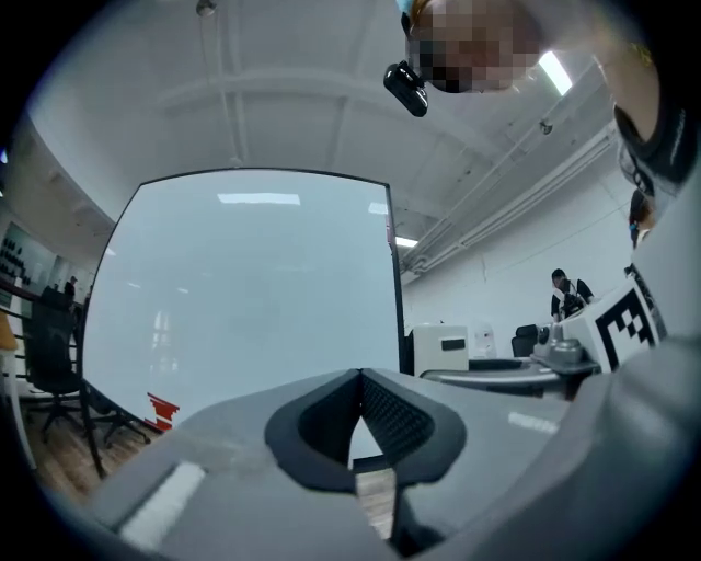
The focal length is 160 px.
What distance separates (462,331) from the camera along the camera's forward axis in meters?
0.758

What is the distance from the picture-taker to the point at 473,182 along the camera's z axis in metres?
2.336

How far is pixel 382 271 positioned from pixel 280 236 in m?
0.333

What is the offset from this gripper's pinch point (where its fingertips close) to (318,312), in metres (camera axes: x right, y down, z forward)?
(-0.099, 0.027, 0.334)

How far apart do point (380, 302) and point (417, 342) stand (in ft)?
1.253

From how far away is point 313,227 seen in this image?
0.502m

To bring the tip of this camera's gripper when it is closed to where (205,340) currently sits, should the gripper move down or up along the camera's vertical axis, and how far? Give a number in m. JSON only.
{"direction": "down", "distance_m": 0.107}

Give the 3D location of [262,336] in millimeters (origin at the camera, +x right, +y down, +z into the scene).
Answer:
(-238, 143, 401)

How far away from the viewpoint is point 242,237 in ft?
1.473

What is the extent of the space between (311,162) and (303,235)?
111.56 inches

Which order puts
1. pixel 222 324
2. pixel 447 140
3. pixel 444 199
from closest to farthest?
pixel 222 324 → pixel 447 140 → pixel 444 199

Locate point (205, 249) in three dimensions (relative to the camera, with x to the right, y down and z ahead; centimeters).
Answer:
(-45.5, -10.7, 41.3)

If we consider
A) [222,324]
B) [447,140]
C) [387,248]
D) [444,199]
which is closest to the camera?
[222,324]

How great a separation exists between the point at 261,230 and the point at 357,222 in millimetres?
312

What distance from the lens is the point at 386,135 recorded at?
1.957 metres

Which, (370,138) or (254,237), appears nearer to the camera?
(254,237)

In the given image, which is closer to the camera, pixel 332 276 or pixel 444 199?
pixel 332 276

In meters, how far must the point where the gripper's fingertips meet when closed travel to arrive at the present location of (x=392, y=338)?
0.388

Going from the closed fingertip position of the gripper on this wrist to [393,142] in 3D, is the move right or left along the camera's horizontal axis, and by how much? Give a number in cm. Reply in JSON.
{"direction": "right", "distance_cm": 64.3}

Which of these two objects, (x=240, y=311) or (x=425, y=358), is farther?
(x=425, y=358)

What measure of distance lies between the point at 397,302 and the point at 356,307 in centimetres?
12.8

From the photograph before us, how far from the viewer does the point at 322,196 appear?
53.5cm

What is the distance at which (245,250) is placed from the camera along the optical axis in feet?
1.448

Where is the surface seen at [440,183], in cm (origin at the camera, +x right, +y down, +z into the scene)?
(163.0, -182.5, 253.2)

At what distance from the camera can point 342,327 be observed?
44.7 centimetres

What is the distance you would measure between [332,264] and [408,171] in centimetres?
291.0

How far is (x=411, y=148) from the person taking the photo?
2077 millimetres
